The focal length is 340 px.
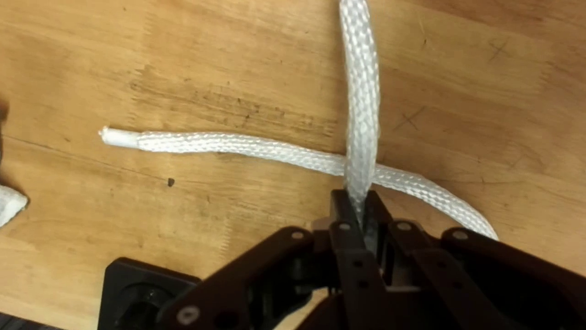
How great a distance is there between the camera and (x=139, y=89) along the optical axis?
0.22 metres

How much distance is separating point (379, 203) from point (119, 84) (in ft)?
0.60

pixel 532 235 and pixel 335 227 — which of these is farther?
pixel 532 235

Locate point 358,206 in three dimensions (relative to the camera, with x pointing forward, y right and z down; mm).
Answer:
(162, 31, 19)

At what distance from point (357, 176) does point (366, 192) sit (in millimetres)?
11

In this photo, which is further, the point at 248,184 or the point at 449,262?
the point at 248,184

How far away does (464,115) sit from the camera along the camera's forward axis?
8.30 inches

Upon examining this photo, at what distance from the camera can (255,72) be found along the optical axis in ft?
0.70

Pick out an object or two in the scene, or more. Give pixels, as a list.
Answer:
- white rope [362, 92]

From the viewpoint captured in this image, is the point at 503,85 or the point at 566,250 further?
the point at 566,250

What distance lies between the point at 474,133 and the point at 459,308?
0.537 ft

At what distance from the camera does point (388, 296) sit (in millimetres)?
85

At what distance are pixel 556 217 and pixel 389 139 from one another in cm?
12.5

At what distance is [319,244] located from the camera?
0.410 feet

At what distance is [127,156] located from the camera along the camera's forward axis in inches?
9.24

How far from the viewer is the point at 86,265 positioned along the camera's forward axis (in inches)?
10.27

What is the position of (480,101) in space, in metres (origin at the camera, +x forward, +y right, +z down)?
(0.208, 0.115, -0.040)

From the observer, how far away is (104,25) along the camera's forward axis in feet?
0.70
